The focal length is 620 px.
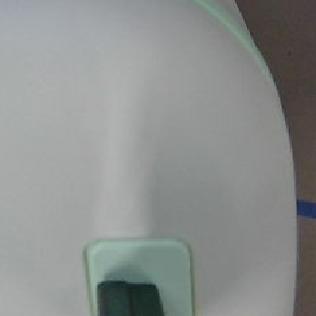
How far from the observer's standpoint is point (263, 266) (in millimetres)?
170

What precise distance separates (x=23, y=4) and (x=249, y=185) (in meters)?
0.071

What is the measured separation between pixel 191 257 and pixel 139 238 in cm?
1.5

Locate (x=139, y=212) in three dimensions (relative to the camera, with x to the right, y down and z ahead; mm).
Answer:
(-5, 13, 152)

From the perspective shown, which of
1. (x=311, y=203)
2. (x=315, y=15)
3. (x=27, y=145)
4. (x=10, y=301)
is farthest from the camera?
(x=311, y=203)

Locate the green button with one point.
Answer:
(137,256)

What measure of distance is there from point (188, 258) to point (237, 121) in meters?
0.036

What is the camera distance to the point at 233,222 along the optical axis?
0.161m

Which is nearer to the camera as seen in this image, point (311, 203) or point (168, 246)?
point (168, 246)

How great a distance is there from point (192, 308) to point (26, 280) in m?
0.044

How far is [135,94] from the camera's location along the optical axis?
0.466 ft

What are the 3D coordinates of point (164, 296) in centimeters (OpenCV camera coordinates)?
(0.1, 3.5, 16.4)

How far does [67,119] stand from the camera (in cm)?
14.3

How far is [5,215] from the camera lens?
0.505ft

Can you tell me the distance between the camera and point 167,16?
147 mm

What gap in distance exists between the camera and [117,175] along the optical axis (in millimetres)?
148

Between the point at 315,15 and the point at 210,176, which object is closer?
the point at 210,176

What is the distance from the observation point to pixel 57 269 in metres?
0.161
